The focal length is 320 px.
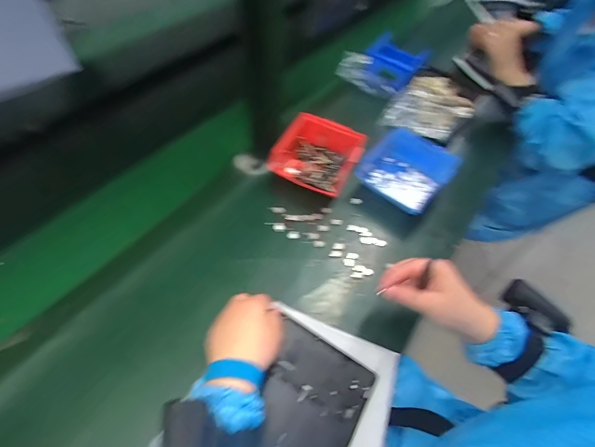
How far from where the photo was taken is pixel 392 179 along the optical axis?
0.58 meters

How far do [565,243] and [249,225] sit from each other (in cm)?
130.9

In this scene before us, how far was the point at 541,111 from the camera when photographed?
57.1 centimetres

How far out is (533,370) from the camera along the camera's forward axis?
34.4 cm

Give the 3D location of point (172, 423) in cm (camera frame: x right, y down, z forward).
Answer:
(-9.6, 15.4, 24.9)

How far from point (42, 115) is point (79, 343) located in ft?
1.93

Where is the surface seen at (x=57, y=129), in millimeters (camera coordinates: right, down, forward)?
(-555, -217, 747)

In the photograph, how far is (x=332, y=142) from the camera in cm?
57.5

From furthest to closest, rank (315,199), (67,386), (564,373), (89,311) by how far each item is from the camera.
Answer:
1. (315,199)
2. (89,311)
3. (67,386)
4. (564,373)

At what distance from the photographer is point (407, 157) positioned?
58.9 cm

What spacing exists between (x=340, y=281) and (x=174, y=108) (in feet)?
1.89

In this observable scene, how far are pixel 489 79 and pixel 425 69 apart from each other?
14.0 cm

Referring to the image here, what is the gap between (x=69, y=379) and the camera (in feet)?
1.30

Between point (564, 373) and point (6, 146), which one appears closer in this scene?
point (564, 373)

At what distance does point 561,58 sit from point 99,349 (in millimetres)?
863

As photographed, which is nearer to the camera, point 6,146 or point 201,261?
point 201,261

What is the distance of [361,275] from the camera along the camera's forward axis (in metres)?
0.47

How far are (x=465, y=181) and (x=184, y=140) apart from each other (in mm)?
683

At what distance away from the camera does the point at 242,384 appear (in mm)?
301

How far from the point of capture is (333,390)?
0.38 meters

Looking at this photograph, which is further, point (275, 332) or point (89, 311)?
point (89, 311)

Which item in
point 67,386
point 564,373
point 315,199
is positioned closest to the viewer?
point 564,373

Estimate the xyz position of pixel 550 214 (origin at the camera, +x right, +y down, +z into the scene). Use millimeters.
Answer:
(584, -22, 746)
